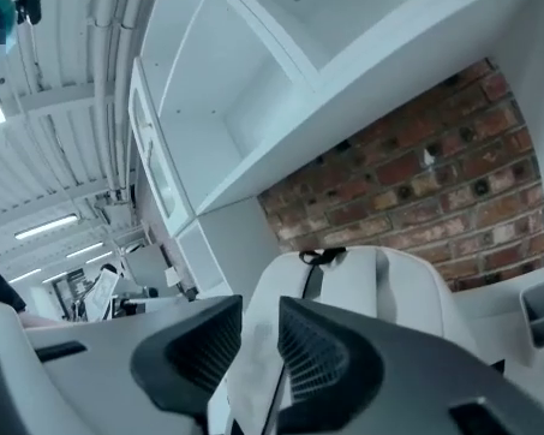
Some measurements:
Measured from the camera, the farther of pixel (282,268) and the brick wall at (422,182) is the brick wall at (422,182).
The depth at pixel (174,257) is 214.5 centimeters.
Looking at pixel (408,293) and pixel (342,240), the one further back is pixel (342,240).
The distance from the camera to pixel (398,196) comes out to 39.6 centimeters.
